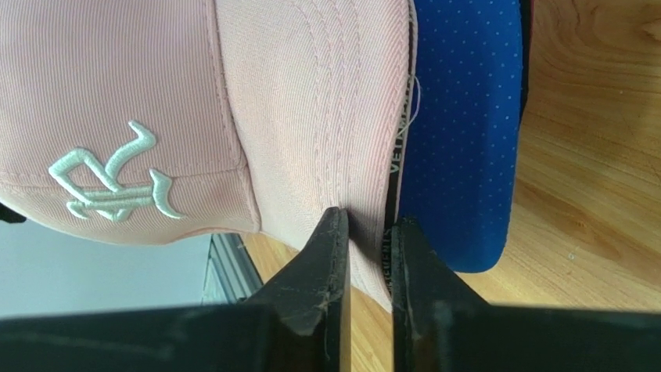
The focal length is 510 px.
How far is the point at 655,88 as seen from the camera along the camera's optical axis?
193mm

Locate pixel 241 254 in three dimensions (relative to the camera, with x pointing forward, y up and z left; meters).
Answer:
(0.740, -0.097, 0.124)

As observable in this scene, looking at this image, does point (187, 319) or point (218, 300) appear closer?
point (187, 319)

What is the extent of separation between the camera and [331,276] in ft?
0.310

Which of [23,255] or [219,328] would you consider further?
[23,255]

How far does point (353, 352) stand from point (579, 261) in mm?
239

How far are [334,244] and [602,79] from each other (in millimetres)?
171

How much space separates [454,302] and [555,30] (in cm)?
20.9

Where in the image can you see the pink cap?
[119,60]

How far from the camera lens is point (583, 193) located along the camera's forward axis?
0.224 m

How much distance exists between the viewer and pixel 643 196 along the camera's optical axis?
0.198 meters

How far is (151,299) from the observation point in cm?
89.7

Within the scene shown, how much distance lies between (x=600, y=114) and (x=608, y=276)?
72 mm

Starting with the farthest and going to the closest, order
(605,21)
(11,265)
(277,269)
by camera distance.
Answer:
(11,265)
(277,269)
(605,21)

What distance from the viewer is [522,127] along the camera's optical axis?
259 millimetres

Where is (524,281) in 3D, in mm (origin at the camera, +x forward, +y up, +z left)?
(255, -50, -101)

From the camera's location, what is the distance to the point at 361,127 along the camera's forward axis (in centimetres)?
13.1

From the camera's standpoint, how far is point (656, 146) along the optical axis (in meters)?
0.192
